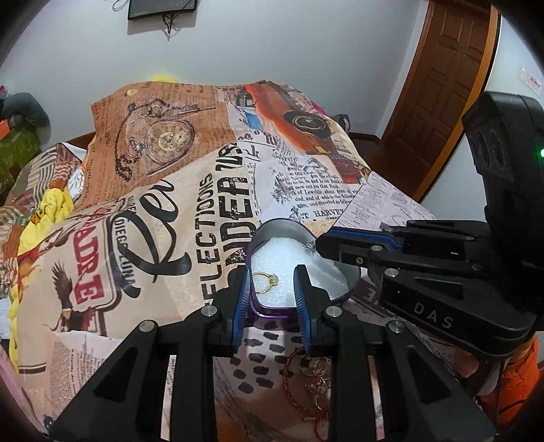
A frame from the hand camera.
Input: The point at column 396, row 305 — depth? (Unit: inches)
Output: It's roughly 2.9in from the lens.
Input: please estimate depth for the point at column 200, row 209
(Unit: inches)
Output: Approximately 9.1in.
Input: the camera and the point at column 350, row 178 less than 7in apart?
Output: No
